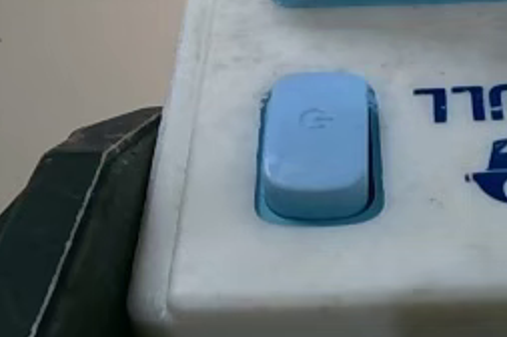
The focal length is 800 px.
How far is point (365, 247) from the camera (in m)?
0.070
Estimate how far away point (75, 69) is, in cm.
13.5
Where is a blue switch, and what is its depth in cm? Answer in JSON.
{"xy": [315, 139], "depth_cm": 7.5}
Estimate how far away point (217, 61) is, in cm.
9.0
